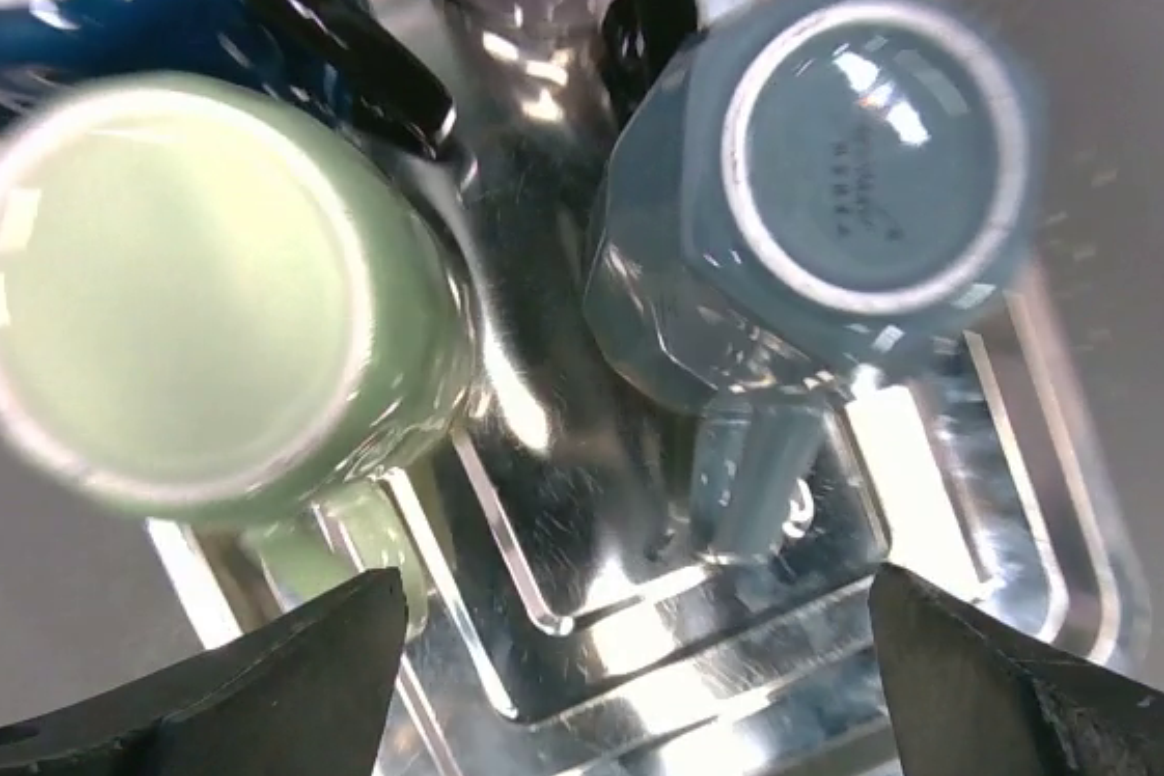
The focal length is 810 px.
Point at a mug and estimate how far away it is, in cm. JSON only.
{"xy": [214, 328], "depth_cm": 14.2}
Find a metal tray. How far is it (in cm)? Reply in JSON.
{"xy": [625, 723], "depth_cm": 24.8}
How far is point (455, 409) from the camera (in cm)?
22.4
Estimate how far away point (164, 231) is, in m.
0.14
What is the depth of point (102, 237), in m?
0.14
